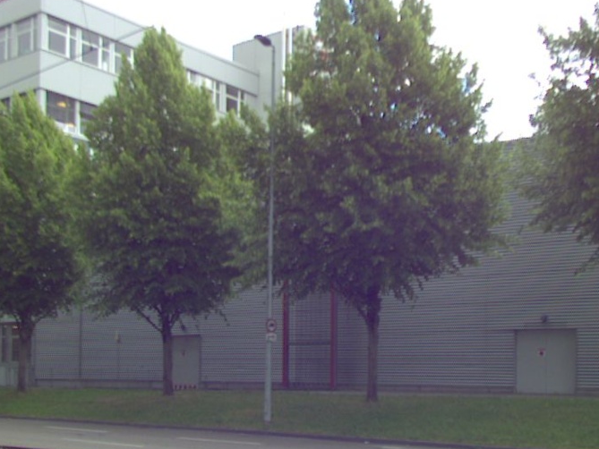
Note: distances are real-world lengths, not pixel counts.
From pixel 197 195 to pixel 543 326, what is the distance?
514 inches

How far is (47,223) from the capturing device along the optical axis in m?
37.4

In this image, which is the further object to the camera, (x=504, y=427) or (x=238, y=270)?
(x=238, y=270)

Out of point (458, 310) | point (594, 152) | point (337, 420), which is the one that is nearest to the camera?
point (594, 152)

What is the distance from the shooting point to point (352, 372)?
35755mm

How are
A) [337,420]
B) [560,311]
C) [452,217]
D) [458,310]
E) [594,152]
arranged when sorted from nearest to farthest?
[594,152] → [337,420] → [452,217] → [560,311] → [458,310]

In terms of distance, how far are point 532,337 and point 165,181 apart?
14180 mm

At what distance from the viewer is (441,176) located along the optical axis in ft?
80.9

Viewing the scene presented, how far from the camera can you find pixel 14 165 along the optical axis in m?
39.0

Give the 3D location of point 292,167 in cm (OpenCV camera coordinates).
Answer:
(-20, -152, 2552)

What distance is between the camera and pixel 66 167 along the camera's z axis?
130ft

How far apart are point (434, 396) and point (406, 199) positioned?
359 inches

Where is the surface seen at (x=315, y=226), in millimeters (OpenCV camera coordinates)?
(478, 79, 26003)

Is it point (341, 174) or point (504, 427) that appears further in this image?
point (341, 174)

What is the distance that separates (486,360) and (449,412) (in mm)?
8705

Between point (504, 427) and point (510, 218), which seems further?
point (510, 218)

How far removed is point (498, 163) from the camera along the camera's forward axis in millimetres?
27197

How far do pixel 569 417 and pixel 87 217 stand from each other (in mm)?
17412

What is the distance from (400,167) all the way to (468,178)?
87.5 inches

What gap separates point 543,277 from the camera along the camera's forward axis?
31395mm

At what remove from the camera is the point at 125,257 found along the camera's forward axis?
31.3 m

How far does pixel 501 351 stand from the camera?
105 feet

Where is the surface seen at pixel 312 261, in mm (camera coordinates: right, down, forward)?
(373, 1078, 26305)
